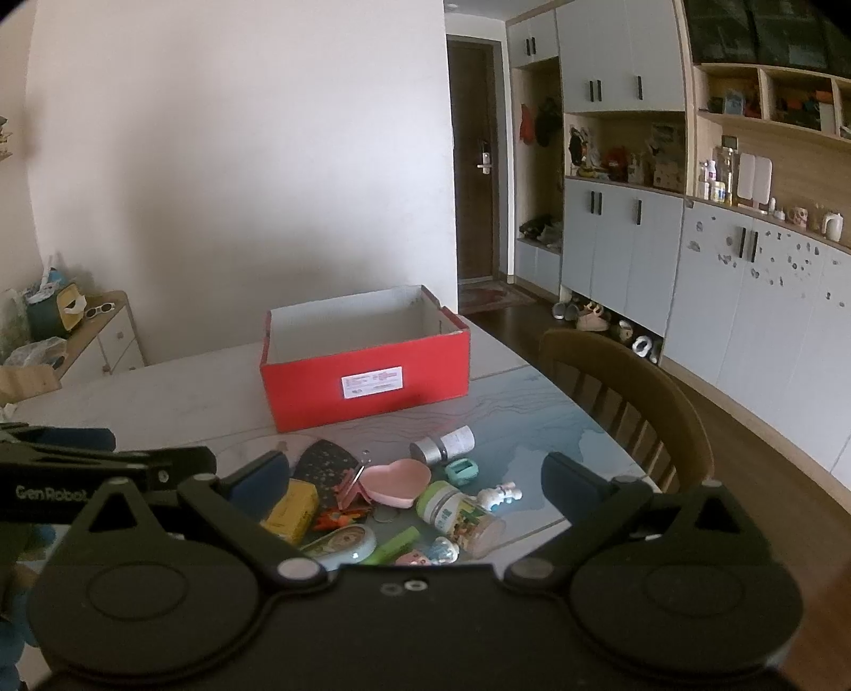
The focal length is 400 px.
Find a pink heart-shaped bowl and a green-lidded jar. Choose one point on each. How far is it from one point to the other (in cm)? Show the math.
Pink heart-shaped bowl: pixel (397, 483), depth ~ 38.3 cm
Green-lidded jar: pixel (444, 507), depth ~ 33.5 cm
Offset across the image ~ 4.5 cm
Depth offset = 38.3 - 33.5 = 4.8 cm
Distance = sqrt(offset across the image**2 + depth offset**2) = sqrt(4.5**2 + 4.8**2) = 6.6 cm
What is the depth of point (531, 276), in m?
2.96
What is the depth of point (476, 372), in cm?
61.6
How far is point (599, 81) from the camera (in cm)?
166.0
